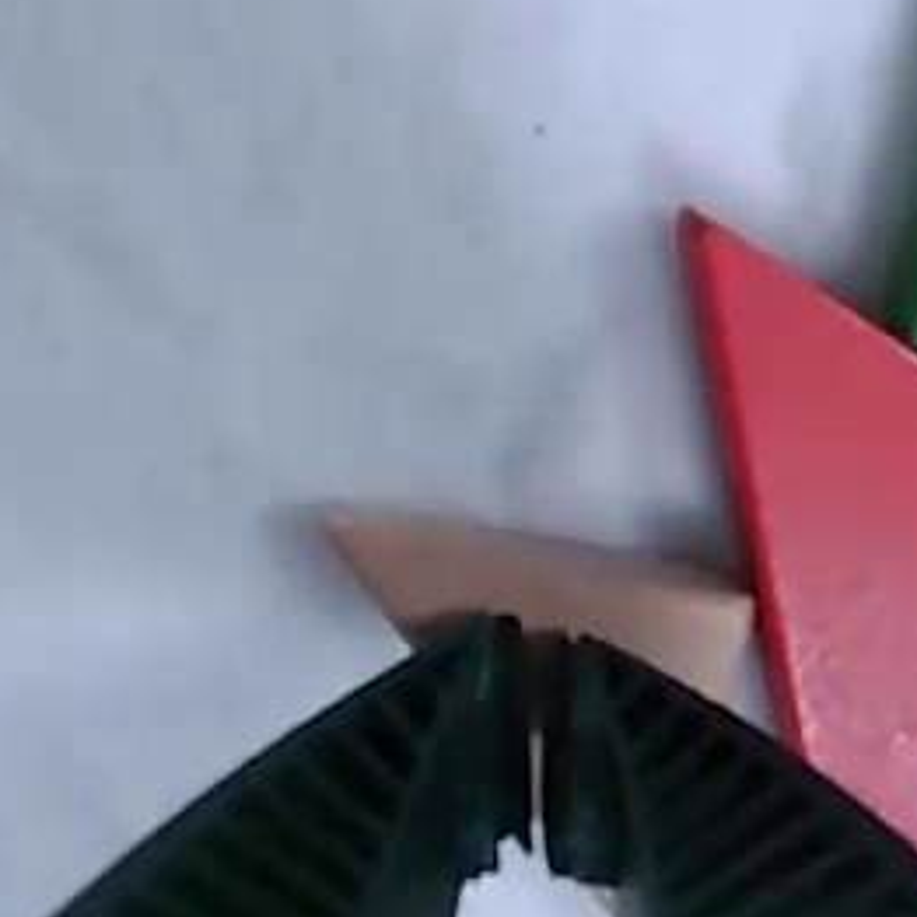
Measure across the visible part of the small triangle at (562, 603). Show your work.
Real size ~ 3.3 cm
Edge pixels: (340, 559), (748, 640)
Apparent size = sqrt((748 - 340)**2 + (640 - 559)**2) = 416 px
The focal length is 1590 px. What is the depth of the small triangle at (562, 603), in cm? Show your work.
Depth = focal length * real size / apparent size = 1590 * 3.3 / 416 = 12.6 cm
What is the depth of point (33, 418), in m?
0.124
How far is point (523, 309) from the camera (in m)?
0.124
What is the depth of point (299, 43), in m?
0.118
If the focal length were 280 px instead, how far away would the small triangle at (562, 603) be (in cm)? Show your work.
Depth = focal length * real size / apparent size = 280 * 3.3 / 416 = 2.2 cm
